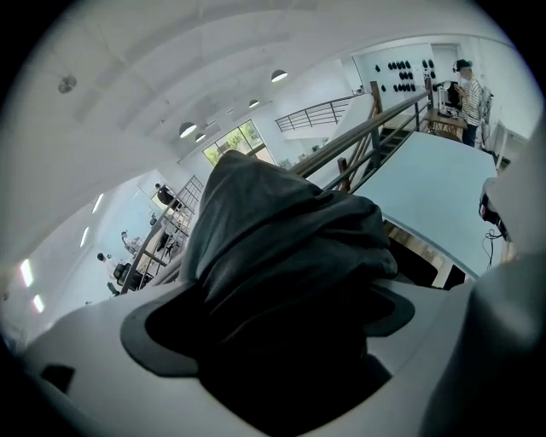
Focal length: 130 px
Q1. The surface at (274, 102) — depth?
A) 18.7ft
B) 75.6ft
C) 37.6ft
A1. A

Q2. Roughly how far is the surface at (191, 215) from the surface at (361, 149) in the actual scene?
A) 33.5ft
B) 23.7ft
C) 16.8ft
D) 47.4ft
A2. C

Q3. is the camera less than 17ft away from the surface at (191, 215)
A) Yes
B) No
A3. A

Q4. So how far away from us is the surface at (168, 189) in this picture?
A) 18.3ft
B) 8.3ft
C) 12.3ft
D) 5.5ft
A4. C

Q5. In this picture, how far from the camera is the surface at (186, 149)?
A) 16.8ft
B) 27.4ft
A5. A

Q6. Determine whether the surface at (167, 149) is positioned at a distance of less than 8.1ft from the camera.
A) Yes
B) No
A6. B

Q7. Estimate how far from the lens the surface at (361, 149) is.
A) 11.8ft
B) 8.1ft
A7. B

